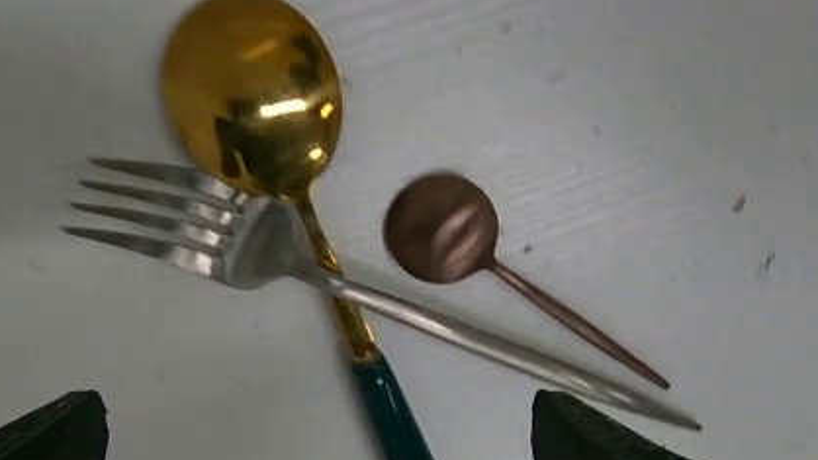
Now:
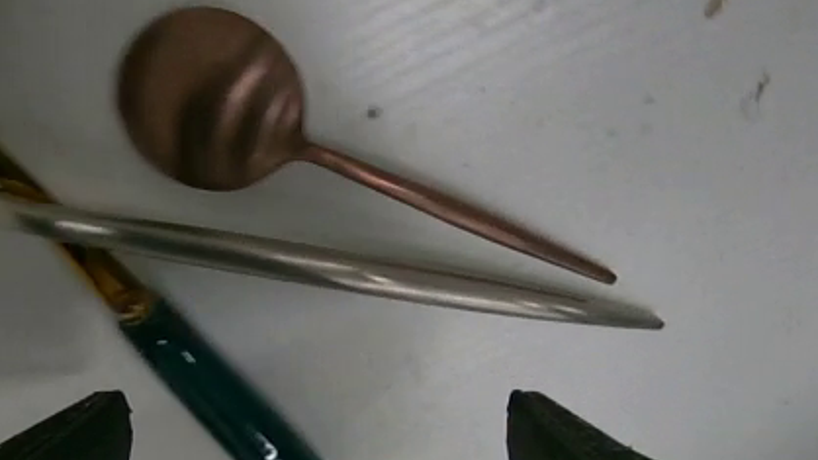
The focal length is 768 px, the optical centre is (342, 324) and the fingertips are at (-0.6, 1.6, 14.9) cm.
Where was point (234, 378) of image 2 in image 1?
[411, 422]
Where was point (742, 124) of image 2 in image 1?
[756, 284]
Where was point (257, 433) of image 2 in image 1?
out of view
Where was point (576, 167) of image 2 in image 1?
[649, 300]
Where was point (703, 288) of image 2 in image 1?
[731, 404]
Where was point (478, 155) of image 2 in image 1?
[588, 284]
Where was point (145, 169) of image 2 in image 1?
[392, 263]
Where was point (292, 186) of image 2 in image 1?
[477, 288]
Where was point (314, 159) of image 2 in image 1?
[494, 270]
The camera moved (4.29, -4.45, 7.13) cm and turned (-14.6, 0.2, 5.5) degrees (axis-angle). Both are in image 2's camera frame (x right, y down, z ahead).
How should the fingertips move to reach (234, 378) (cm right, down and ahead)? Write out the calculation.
In image 1: (411, 422)
Lens distortion: small
Corrected for the turn = (411, 422) rotated by (14.6, -0.2, -5.5) degrees = (408, 219)
Parallax in x = 408 − 234 = 174 px
Pixels from centre = 408 − 342 = 66 px
Depth = (focal length × move right − pixels from centre × move ahead) / parallax = (768 × 4.29 − 66 × 7.13) / 174 = (3294.72 − 470.58) / 174 = 2824.14 / 174 = 16.2 cm
Right of the camera = (x − centre x) × depth / focal length = (234 − 342) × 16.2 / 768 = -2.3 cm
Down from the camera = (y − centre y) × depth / focal length = (378 − 324) × 16.2 / 768 = 1.1 cm
Offset = (right, down, depth) − fingertips = (-2.3, 1.1, 16.2) − (-0.6, 1.6, 14.9) = (-1.7, -0.5, 1.3) cm
Between the fingers? maybe
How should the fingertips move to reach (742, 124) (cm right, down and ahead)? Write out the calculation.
In image 1: (756, 284)
Lens distortion: small
Corrected for the turn = (756, 284) rotated by (14.6, -0.2, -5.5) degrees = (759, 39)
Parallax in y = 39 − 124 = -85 px
Pixels from centre = 39 − 324 = -285 px
Depth = (focal length × move down − pixels from centre × move ahead) / parallax = (768 × (-4.45) − (-285) × 7.13) / (-85) = (-3417.6 − (-2032.05)) / (-85) = -1385.55 / (-85) = 16.3 cm
Right of the camera = (x − centre x) × depth / focal length = (742 − 342) × 16.3 / 768 = 8.5 cm
Down from the camera = (y − centre y) × depth / focal length = (124 − 324) × 16.3 / 768 = -4.2 cm
Offset = (right, down, depth) − fingertips = (8.5, -4.2, 16.3) − (-0.6, 1.6, 14.9) = (9.1, -5.8, 1.4) cm
Between the fingers? no
